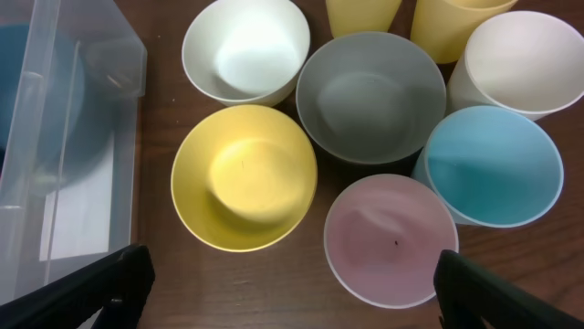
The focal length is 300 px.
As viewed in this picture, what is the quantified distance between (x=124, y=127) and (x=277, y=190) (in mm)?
177

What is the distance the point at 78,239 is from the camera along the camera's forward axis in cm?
28.1

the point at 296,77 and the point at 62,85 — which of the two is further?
the point at 296,77

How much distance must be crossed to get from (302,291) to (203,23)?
0.261m

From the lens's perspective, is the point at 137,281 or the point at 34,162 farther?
the point at 34,162

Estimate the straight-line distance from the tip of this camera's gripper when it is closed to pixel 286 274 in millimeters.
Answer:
168

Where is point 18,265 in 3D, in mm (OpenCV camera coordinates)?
(-137, 52, 149)

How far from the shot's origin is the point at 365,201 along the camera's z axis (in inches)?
8.98

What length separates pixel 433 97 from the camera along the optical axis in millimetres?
242

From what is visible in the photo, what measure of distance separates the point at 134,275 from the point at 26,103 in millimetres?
150

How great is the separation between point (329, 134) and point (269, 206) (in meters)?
0.087

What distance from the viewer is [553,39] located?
20.5cm

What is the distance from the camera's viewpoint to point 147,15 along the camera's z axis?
0.353 metres

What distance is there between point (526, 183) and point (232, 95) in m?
0.254

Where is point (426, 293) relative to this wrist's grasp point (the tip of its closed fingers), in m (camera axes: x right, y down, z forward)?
(0.076, 0.038, 0.068)

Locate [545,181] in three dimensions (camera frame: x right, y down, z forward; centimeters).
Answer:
(15.4, 1.1, 17.6)

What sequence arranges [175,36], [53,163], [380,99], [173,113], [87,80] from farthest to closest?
[175,36] → [173,113] → [380,99] → [87,80] → [53,163]

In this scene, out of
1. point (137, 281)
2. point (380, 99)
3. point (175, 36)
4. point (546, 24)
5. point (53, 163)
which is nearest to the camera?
point (137, 281)

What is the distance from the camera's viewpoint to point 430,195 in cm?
17.5

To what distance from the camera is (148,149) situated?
0.302 metres

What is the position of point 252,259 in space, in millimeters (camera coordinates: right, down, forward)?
(-32, 84, 259)

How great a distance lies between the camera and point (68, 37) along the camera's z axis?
0.207m

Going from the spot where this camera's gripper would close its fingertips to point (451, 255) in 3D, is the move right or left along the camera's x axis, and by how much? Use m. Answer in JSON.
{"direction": "right", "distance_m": 0.048}

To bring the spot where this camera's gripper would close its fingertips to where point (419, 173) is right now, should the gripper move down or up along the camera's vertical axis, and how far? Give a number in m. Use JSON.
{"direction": "up", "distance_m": 0.028}

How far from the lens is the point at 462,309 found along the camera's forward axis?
0.082 metres

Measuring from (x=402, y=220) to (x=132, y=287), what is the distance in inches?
8.18

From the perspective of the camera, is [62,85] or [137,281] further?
[62,85]
